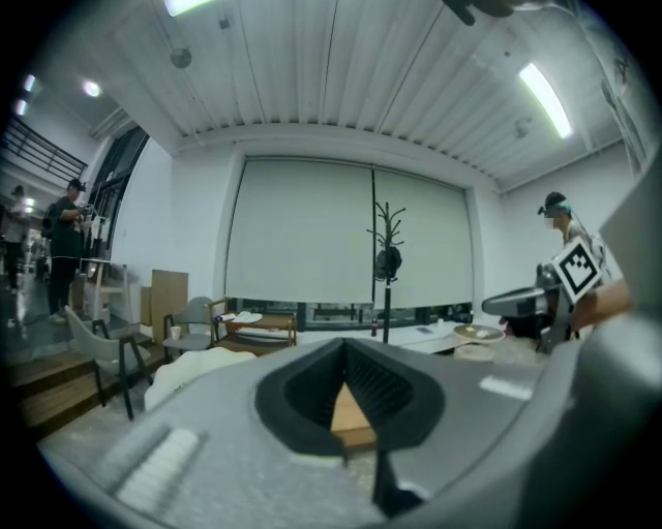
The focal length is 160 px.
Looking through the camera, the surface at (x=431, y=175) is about 1.963 m away.
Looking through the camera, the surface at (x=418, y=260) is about 1.872 m away.
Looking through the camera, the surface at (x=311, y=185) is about 1.769 m away.
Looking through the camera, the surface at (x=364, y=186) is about 1.870 m away.
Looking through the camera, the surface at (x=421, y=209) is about 1.960 m away.
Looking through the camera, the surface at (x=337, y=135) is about 1.568 m away.
